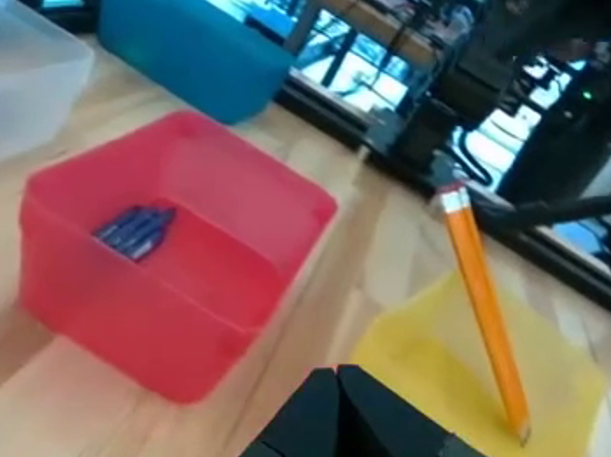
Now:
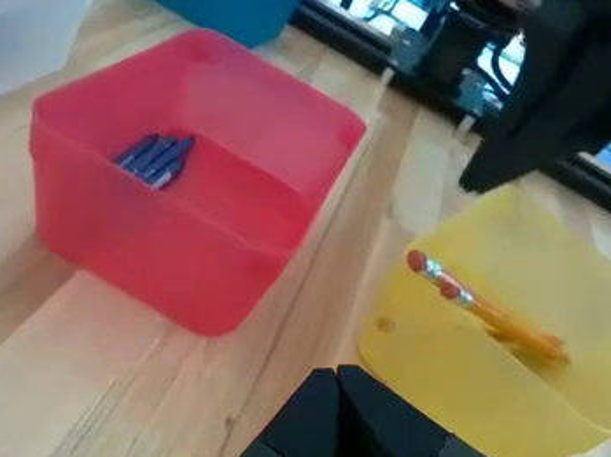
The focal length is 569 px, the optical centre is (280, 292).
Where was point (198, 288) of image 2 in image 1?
[171, 357]
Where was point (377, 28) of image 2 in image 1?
[356, 107]
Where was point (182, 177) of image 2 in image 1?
[162, 247]
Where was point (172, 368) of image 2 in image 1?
[142, 434]
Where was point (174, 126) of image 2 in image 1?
[157, 198]
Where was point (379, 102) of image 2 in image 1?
[354, 178]
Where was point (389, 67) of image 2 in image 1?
[365, 145]
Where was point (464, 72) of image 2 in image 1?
[435, 153]
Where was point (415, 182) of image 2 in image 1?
[385, 256]
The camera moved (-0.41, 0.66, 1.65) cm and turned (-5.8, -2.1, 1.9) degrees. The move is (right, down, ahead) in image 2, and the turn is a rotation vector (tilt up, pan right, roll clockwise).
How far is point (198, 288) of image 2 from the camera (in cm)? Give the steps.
Match in image 1: (171, 357)
Lens distortion: small
Corrected for the turn = (171, 357) rotated by (5.8, 2.1, -1.9) degrees = (194, 302)
Parallax in y = 302 - 288 = 14 px
Pixels from centre = 302 - 292 = 10 px
Depth = (focal length * move down - pixels from centre * move ahead) / parallax = (569 * 0.66 - 10 * 1.65) / 14 = (375.54 - 16.5) / 14 = 359.04 / 14 = 25.6 cm
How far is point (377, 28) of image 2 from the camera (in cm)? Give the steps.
Match in image 1: (356, 107)
Lens distortion: small
Corrected for the turn = (356, 107) rotated by (5.8, 2.1, -1.9) degrees = (373, 37)
Parallax in y = 37 - 28 = 9 px, too small to triangulate
Depth ≈ 72.0 cm
